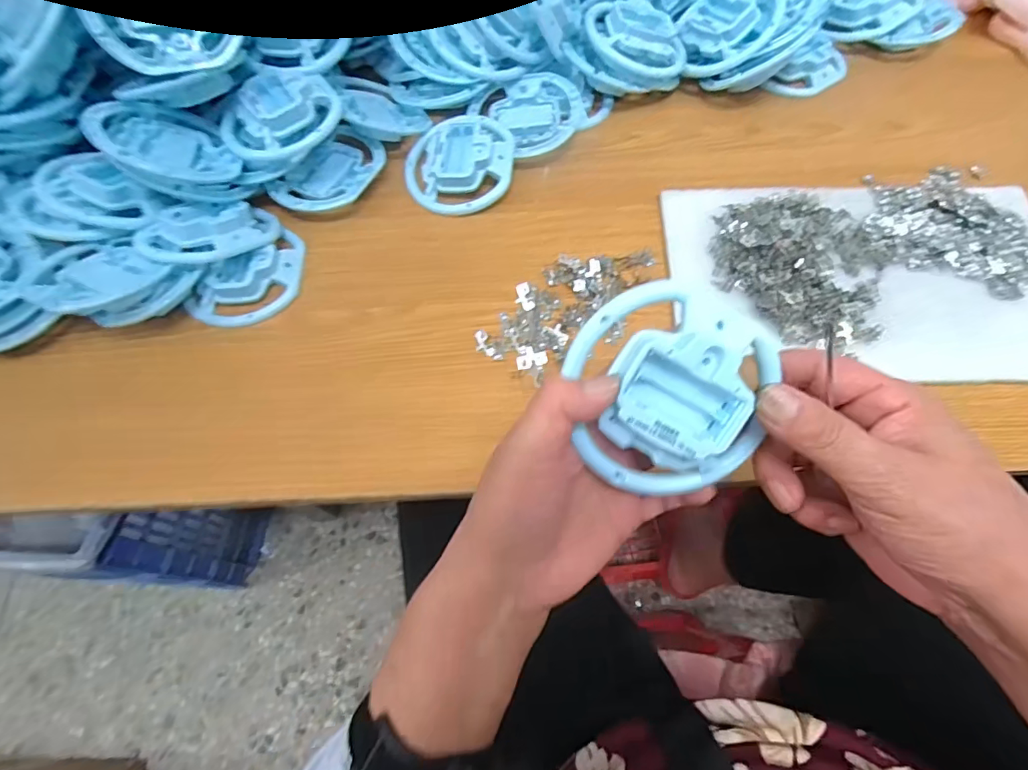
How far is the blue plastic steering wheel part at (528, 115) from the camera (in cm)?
46.9
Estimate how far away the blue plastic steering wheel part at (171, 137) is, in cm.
39.4
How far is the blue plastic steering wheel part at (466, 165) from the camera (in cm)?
44.6
